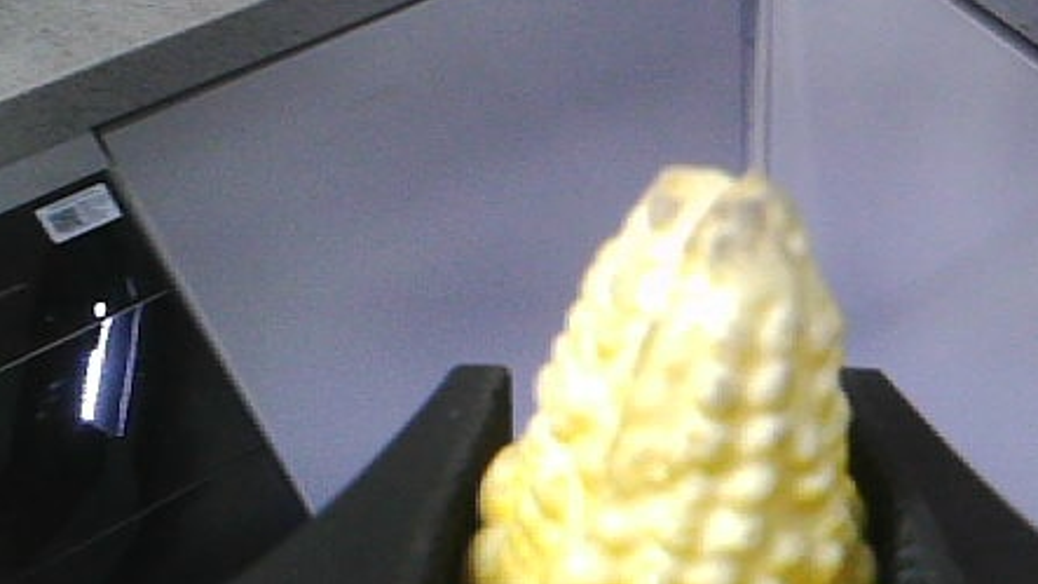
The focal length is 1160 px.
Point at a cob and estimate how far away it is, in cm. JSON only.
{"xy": [685, 538], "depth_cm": 8.2}
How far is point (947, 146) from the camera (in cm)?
79.6
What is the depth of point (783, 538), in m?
0.084
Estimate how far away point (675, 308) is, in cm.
9.2
